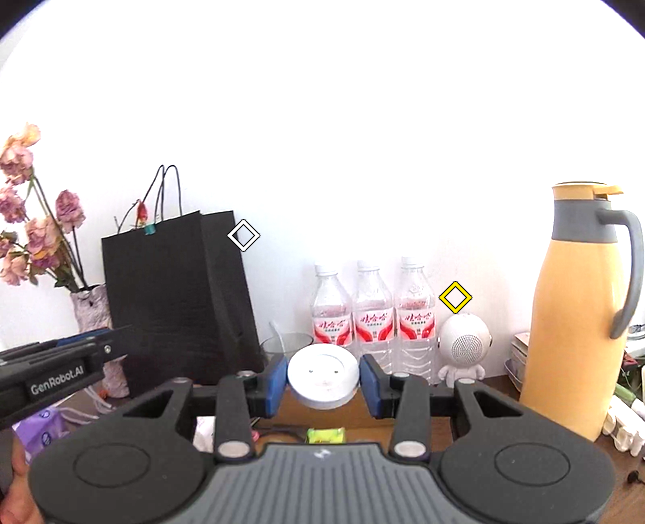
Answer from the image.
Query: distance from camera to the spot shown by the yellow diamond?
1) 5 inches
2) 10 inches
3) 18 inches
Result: 3
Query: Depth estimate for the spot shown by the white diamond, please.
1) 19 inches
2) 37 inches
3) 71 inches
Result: 1
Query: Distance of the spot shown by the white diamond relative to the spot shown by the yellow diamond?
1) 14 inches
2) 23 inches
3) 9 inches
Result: 1
